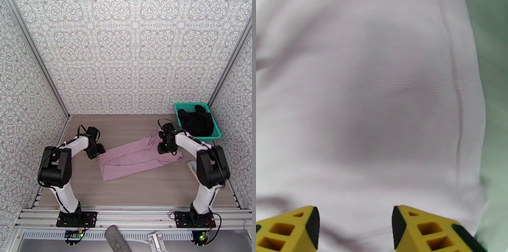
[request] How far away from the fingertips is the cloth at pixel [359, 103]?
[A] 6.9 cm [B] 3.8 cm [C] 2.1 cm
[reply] A
